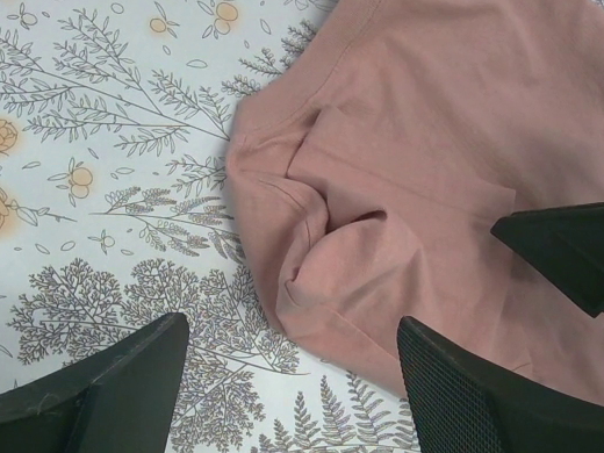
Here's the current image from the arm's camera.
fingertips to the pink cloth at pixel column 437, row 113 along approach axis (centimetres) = 20.4
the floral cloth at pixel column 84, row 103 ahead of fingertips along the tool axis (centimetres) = 14.1
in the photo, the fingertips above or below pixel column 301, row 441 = above
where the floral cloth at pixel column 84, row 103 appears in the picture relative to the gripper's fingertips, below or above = above
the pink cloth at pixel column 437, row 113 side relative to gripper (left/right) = right
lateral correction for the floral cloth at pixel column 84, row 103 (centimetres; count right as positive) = -11.1
